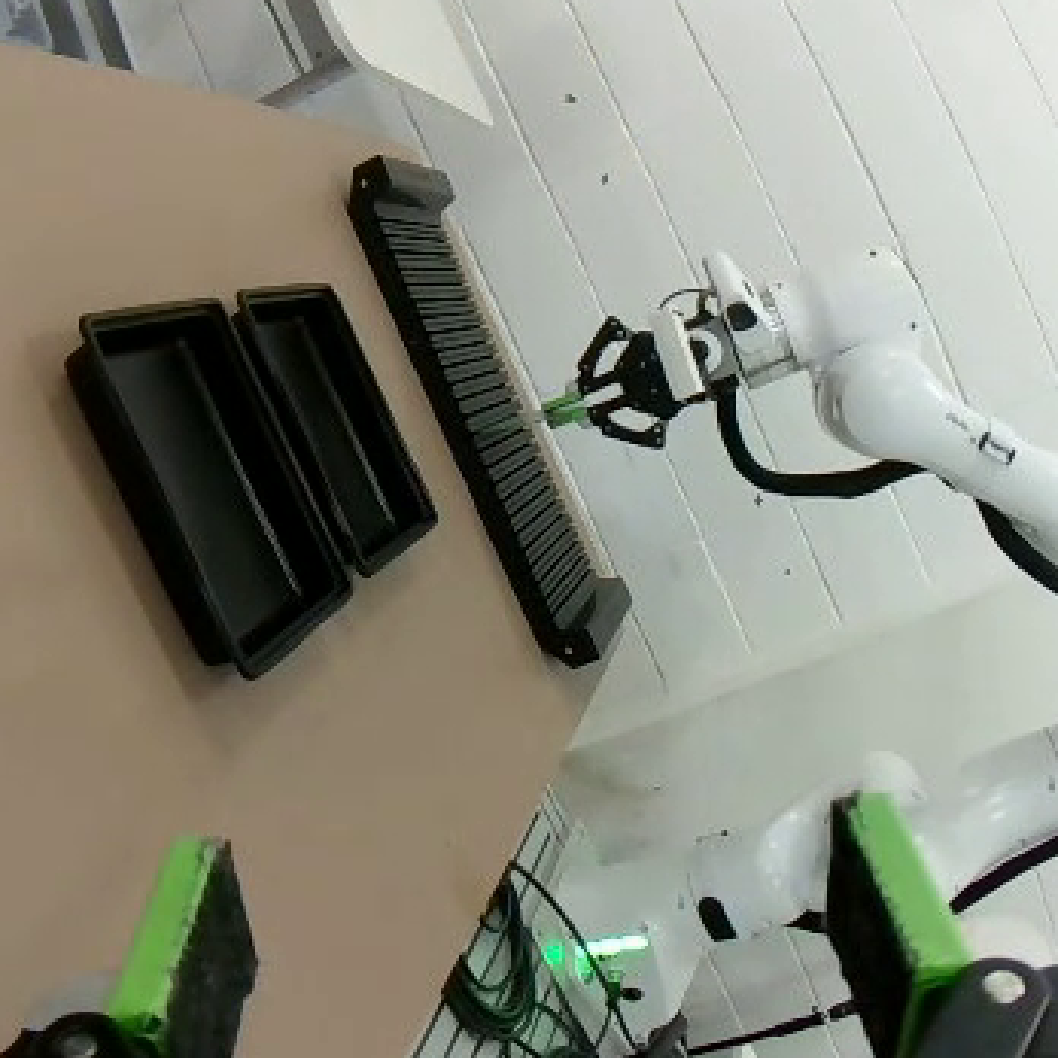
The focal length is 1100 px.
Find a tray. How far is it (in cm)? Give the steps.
Pixel: (211, 481)
Edge pixels: (134, 311), (287, 652)
Apparent span = sqrt((287 - 134)^2 + (652 - 311)^2) = 374 px
True span: about 19.0 cm
Depth = focal length * true span / apparent span = 1100 * 19.0 / 374 = 55.9 cm
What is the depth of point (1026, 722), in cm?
199.1
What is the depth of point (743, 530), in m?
2.133
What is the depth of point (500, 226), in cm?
213.2
